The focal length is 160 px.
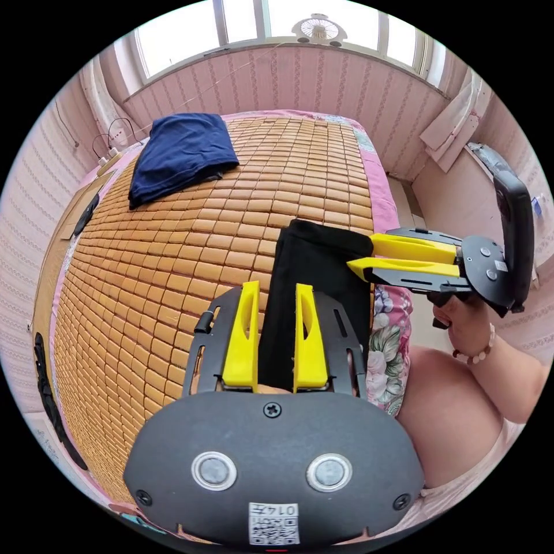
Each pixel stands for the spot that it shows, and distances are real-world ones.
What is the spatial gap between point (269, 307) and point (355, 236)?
0.135m

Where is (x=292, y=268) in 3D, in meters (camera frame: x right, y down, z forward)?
(0.016, -0.017, 0.189)

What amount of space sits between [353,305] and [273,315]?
0.089 metres

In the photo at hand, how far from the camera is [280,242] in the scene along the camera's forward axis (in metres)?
0.204

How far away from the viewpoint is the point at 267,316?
0.172m

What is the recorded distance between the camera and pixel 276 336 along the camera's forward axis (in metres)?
0.164

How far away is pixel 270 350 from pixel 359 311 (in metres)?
0.106

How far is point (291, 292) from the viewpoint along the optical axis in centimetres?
18.0

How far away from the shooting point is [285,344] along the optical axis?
16.1 cm

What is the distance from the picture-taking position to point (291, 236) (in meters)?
0.201

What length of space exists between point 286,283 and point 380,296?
0.397 ft

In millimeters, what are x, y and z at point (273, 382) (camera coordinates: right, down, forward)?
(-6, 102, 149)

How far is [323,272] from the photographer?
184 millimetres

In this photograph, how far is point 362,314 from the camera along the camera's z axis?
16.8 cm

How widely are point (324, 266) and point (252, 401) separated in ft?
0.535

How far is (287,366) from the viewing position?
0.504ft

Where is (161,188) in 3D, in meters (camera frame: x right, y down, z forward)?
(-0.255, -0.204, 0.262)
